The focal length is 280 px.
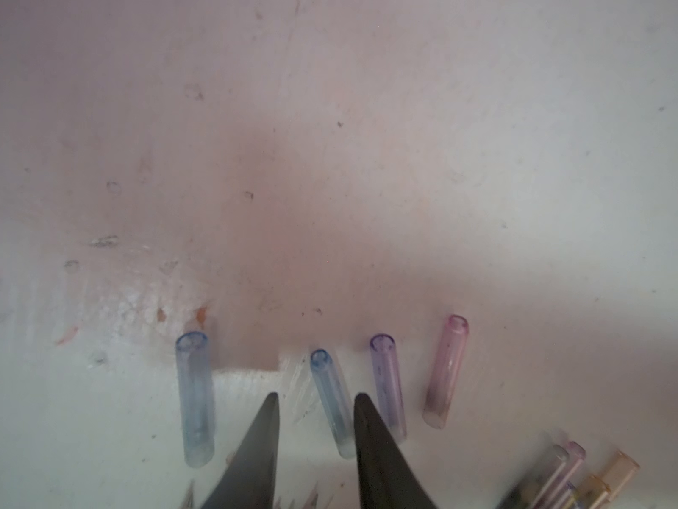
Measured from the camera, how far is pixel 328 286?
0.336ft

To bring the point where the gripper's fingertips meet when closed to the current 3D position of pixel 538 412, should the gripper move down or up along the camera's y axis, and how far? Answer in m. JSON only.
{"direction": "down", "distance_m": 0.028}

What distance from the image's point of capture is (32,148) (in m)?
0.066

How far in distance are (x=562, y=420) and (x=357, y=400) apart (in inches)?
5.73

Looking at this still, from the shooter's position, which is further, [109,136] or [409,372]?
[409,372]

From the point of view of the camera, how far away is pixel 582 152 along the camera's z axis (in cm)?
11.6

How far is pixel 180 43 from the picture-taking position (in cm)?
6.9

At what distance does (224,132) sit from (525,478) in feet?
0.755

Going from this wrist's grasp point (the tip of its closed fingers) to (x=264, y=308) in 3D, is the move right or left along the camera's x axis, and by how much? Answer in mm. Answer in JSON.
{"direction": "left", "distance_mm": 19}

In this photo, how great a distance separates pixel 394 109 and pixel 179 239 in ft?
0.251

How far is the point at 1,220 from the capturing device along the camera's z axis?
0.069m

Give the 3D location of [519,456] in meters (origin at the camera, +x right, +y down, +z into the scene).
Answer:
(0.099, 0.105, 0.168)

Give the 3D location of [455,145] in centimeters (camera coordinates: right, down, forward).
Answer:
(3.9, -3.5, 10.0)

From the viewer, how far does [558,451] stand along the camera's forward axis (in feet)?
0.579

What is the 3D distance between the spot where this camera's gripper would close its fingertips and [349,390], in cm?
2.7

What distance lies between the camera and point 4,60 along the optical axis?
0.060 metres

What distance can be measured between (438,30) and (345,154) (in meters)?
0.043

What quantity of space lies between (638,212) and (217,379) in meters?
0.187

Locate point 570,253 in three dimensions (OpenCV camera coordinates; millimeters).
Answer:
(99, -1, 131)

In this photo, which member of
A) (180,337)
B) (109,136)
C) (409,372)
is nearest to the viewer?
(109,136)

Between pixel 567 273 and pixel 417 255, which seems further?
pixel 567 273

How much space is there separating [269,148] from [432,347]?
99 mm

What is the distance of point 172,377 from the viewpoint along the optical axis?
3.78 inches

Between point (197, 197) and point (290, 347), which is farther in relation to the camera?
point (290, 347)

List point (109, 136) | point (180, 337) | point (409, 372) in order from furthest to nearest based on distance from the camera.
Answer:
point (409, 372) → point (180, 337) → point (109, 136)

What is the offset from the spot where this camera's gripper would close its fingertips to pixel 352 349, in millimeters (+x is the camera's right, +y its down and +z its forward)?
(13, -14, 18)

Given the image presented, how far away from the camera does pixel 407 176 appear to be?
0.322ft
